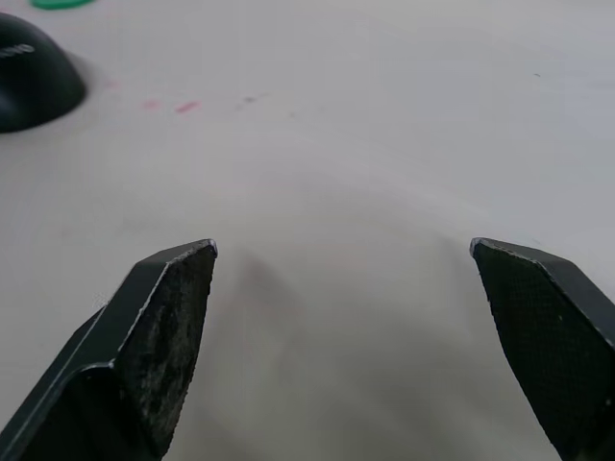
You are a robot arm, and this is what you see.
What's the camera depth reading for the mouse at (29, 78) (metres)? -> About 0.176 m
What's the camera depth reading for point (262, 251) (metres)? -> About 0.121 m
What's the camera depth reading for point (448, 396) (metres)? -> About 0.080 m
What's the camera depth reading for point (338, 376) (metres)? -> About 0.093 m
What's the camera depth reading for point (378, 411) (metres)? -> About 0.084 m
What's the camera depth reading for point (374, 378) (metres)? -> About 0.091 m
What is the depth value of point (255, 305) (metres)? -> About 0.107 m
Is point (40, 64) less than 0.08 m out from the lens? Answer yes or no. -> No
